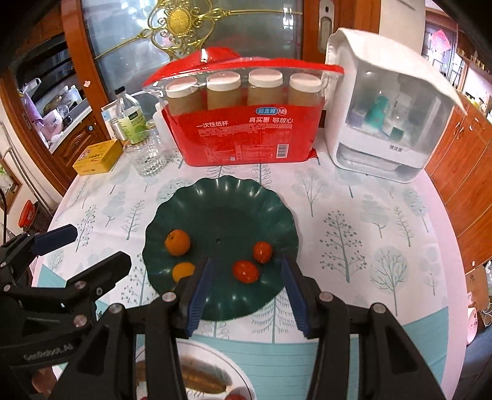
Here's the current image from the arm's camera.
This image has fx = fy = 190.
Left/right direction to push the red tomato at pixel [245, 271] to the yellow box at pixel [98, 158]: left.
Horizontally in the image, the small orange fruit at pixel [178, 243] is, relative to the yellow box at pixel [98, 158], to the right.
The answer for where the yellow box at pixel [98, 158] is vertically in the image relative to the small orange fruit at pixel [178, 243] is up.
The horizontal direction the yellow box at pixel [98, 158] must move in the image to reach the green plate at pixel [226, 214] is right.
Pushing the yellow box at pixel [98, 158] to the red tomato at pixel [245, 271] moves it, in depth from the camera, closer
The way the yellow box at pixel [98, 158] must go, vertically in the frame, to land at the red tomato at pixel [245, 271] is down.
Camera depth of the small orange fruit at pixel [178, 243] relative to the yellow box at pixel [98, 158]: closer.
